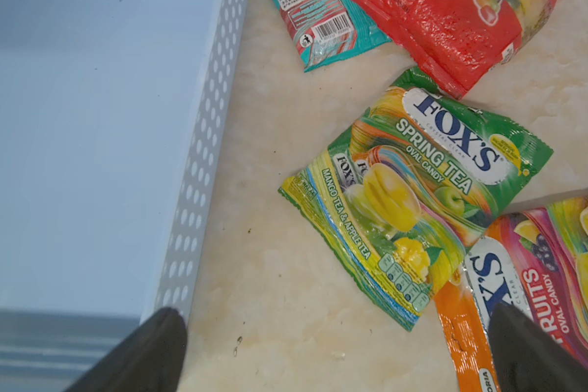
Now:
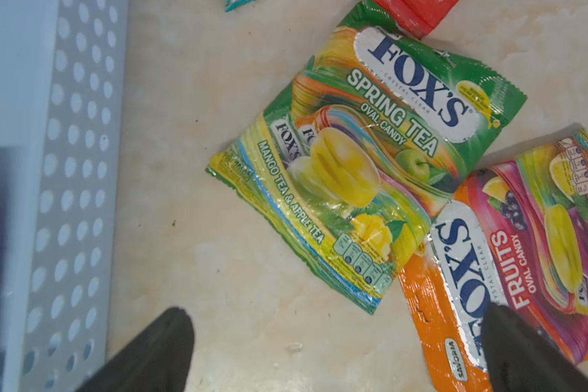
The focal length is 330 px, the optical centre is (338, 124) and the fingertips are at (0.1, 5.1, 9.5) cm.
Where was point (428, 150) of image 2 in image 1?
[463, 188]
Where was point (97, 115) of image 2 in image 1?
[211, 139]
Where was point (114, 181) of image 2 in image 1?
[211, 192]
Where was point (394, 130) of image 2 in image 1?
[433, 169]
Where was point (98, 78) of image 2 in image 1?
[214, 112]
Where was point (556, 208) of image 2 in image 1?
[587, 256]
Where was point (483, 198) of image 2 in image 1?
[514, 237]
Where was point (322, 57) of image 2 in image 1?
[377, 108]
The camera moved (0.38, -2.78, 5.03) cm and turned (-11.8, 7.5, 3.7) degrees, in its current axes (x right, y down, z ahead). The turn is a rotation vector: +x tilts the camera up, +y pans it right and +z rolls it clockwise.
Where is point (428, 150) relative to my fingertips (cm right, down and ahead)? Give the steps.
Same point in image 1: (463, 188)
Lens distortion: small, but non-square pixels can throw off triangulation
Depth ~ 21.3 cm
Right of the camera = (x - centre x) * depth / focal length = (428 - 338) * 21.3 / 330 = 5.8 cm
Down from the camera = (y - centre y) * depth / focal length = (150 - 124) * 21.3 / 330 = 1.7 cm
From the fingertips = (right, down, depth) - fingertips = (5.8, 1.7, 21.3) - (0.1, 5.1, 9.5) = (5.7, -3.4, 11.8) cm
Between the fingers? no
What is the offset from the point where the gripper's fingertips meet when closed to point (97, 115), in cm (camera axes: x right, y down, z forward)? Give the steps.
Same point in image 1: (211, 139)
Lens distortion: small
With the camera's turn undone = (211, 139) rotated by (11.8, -7.5, -3.7) degrees = (156, 80)
Disparity in x = 156 - 97 = 59 px
Pixels from centre = 156 - 338 = -182 px
Depth = (focal length * move right - pixels from centre * move ahead) / disparity = (330 * 0.38 - (-182) * 5.03) / 59 = (125.4 - (-915.46)) / 59 = 1040.86 / 59 = 17.6 cm
Right of the camera = (x - centre x) * depth / focal length = (97 - 338) * 17.6 / 330 = -12.9 cm
Down from the camera = (y - centre y) * depth / focal length = (115 - 124) * 17.6 / 330 = -0.5 cm
From the fingertips = (right, down, depth) - fingertips = (-12.9, -0.5, 17.6) - (0.1, 5.1, 9.5) = (-13.0, -5.6, 8.1) cm
Between the fingers? no
